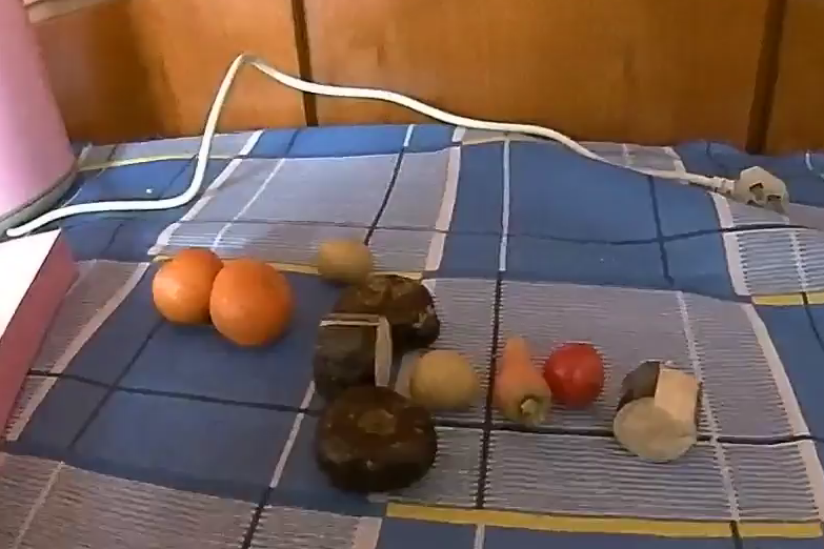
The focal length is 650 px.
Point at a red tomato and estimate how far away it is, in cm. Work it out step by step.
Location: (573, 371)
Opposite edges: (574, 342), (574, 408)
Size in the image = 408 - 342 = 66 px
Real size ≈ 2.7 cm
Distance from the camera = focal length × real size / size in the image = 650 × 2.7 / 66 = 26.6 cm
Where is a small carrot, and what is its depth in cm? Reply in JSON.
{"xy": [520, 380], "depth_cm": 25.8}
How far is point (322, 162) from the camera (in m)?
0.465
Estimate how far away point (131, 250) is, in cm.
36.8
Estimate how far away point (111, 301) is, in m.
0.329
